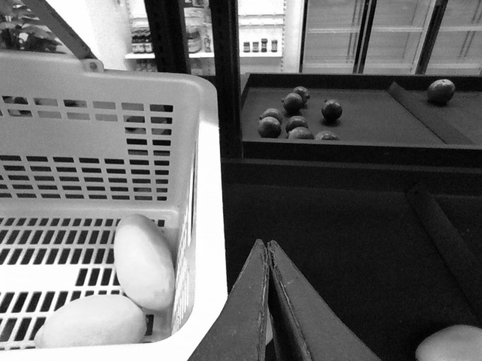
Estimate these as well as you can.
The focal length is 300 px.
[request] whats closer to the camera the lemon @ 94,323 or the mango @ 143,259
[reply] the lemon
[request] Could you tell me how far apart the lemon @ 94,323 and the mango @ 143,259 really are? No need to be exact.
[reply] 7 cm
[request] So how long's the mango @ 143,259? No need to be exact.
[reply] 11 cm
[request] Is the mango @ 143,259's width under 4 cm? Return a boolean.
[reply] false
